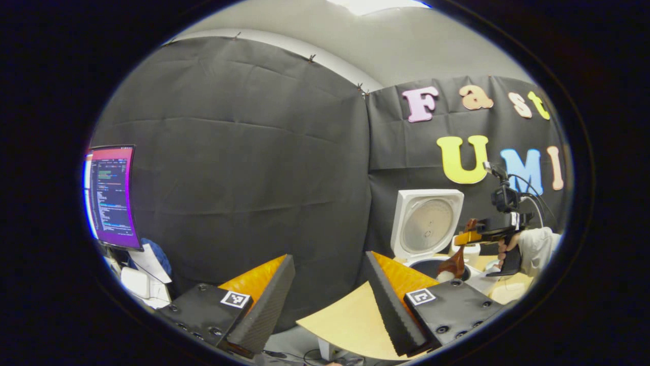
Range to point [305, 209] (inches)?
About 32.2 inches
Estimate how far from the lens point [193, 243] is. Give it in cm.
About 43.1 centimetres
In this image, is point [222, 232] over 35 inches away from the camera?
No
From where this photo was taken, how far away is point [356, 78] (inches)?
About 85.6 inches
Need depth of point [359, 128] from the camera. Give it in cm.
About 119.3 centimetres
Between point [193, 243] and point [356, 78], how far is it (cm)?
About 303.2 centimetres
